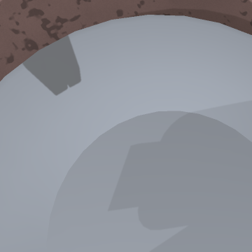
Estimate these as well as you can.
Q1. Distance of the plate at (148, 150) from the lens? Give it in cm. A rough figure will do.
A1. 18 cm

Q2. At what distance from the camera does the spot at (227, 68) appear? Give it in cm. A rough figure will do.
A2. 19 cm

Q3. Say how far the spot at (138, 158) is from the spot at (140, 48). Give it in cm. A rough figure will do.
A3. 6 cm

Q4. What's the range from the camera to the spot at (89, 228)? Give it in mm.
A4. 162 mm

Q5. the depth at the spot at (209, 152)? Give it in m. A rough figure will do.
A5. 0.18 m

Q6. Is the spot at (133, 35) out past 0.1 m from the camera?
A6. yes

